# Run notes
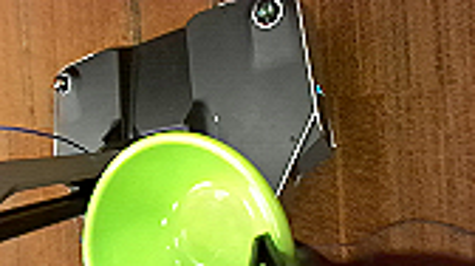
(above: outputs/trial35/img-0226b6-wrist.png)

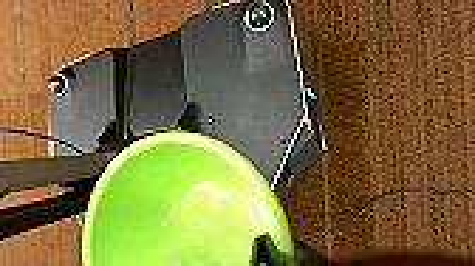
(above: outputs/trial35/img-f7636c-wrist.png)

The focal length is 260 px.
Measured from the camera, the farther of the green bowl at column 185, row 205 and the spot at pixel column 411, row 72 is the spot at pixel column 411, row 72.
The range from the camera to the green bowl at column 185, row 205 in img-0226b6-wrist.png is 16.5 centimetres.
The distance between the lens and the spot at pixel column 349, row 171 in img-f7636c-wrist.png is 68.7 centimetres.
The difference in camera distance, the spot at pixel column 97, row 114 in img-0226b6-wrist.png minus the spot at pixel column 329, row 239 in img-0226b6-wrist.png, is -9.5 centimetres.
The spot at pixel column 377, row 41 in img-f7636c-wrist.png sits 66.2 centimetres from the camera.
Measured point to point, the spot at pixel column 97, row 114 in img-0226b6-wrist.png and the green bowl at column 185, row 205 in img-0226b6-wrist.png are 54.6 centimetres apart.
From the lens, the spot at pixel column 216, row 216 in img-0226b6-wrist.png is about 16.6 centimetres away.
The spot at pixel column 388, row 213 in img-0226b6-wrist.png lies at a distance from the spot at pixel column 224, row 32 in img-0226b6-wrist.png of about 60.2 centimetres.
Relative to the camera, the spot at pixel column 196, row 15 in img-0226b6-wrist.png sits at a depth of 51.6 centimetres.
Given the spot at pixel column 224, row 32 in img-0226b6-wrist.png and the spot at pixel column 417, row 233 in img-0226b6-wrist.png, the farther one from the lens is the spot at pixel column 417, row 233 in img-0226b6-wrist.png.
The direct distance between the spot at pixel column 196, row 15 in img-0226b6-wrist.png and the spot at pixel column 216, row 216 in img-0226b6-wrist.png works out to 46.1 centimetres.
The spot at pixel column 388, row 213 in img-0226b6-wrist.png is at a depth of 65.9 centimetres.
